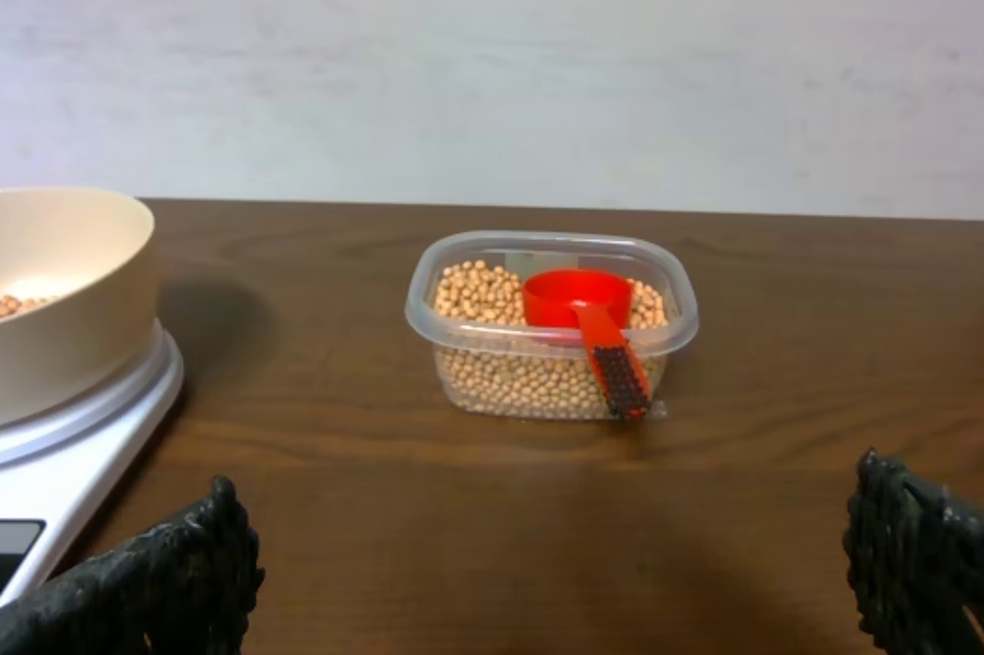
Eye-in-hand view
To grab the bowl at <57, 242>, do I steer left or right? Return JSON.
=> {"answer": "left"}
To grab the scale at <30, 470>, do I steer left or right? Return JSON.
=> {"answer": "left"}
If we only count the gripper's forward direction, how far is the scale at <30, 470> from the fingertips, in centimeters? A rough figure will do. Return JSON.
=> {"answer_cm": 15}
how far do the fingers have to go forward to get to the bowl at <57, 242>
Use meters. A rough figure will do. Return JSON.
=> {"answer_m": 0.27}
